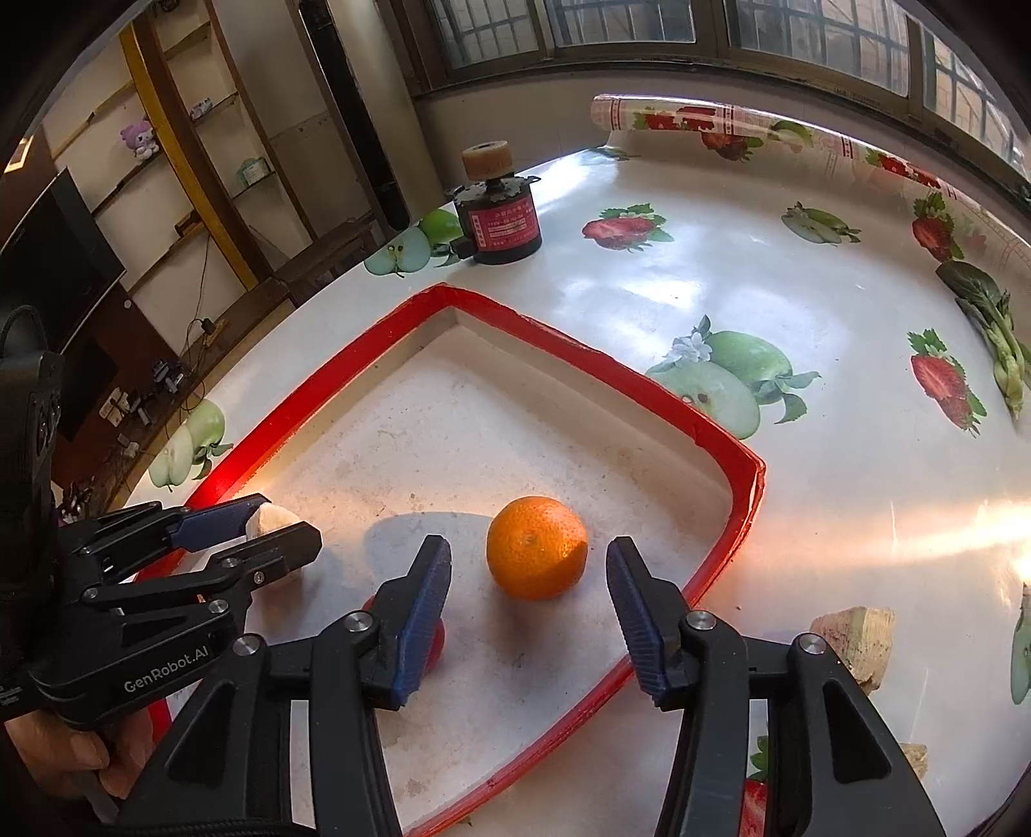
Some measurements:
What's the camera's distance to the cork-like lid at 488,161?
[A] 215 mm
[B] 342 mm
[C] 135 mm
A
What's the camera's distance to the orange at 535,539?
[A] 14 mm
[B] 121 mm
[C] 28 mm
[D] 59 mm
B
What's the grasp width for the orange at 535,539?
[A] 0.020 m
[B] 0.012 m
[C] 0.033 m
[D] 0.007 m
C
